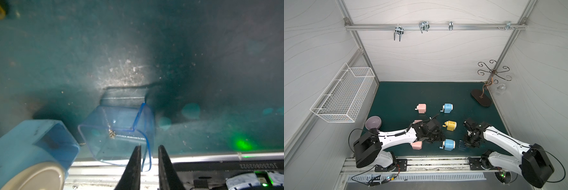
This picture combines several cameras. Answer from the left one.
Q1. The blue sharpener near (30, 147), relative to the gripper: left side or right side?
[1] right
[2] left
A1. [2]

